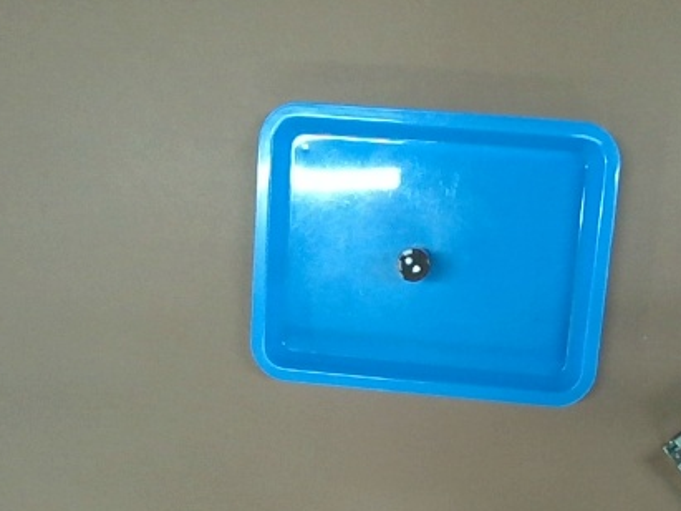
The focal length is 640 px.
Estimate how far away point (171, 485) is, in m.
0.683
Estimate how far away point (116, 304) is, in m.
0.658
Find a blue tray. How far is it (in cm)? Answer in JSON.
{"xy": [502, 199], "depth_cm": 61.9}
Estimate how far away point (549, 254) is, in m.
0.624
